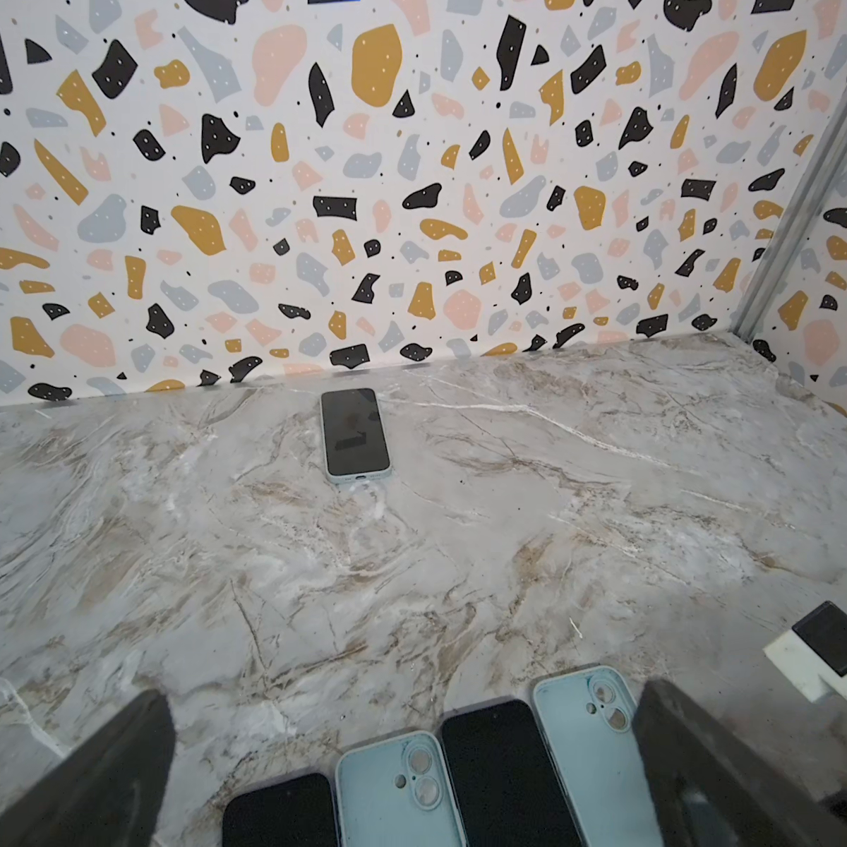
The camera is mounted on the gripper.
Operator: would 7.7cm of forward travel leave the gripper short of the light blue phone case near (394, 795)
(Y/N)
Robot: Y
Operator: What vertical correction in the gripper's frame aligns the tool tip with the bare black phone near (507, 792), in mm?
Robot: down: 247mm
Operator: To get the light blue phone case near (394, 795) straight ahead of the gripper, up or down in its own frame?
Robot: down
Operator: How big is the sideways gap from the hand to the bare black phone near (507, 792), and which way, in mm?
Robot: right: 73mm
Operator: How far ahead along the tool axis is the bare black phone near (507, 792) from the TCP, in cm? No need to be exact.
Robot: 13cm
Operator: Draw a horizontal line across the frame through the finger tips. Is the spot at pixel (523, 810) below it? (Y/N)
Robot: Y
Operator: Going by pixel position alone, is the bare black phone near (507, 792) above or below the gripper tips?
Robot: below
